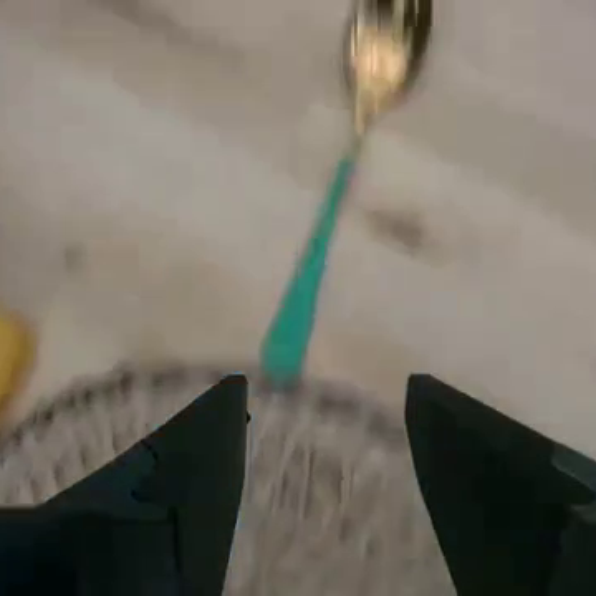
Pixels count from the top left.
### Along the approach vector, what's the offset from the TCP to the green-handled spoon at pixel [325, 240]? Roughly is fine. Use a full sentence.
Along the gripper's pointing direction, the green-handled spoon at pixel [325, 240] lies ahead of the fingertips by 16 cm.

